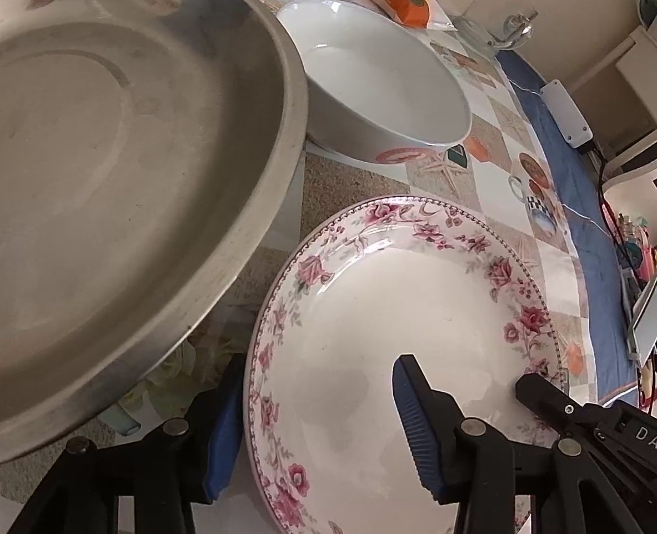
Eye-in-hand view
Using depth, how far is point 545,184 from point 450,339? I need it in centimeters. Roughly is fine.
About 25 cm
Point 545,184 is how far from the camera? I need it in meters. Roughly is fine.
About 0.30 m
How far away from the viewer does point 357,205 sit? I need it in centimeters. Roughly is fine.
About 13 cm
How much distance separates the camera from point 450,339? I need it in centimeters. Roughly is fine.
About 16 cm
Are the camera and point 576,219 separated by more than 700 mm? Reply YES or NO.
NO
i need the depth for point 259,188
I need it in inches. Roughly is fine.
About 3 in
